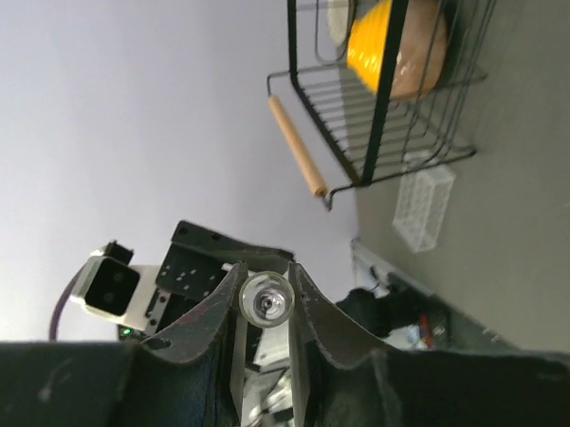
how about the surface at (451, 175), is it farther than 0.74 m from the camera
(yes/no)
No.
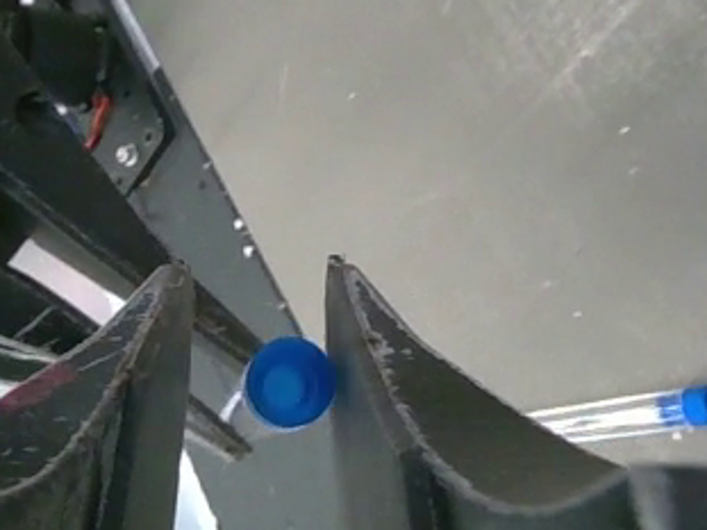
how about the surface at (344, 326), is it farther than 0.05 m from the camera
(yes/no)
Yes.
